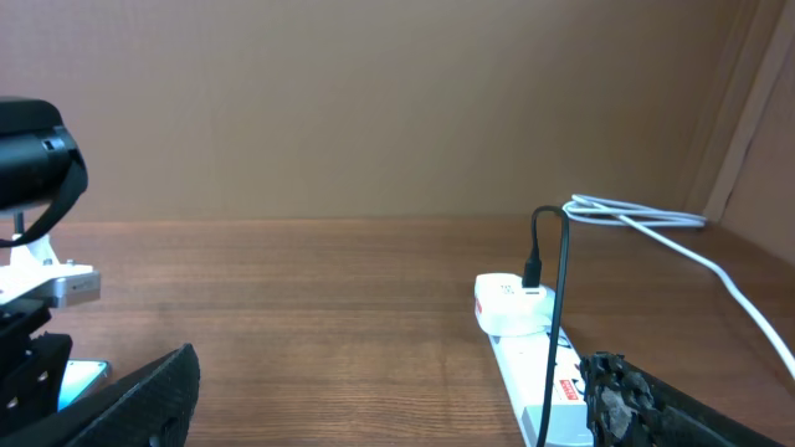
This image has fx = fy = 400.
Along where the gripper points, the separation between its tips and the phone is seven inches.
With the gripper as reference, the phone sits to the left.
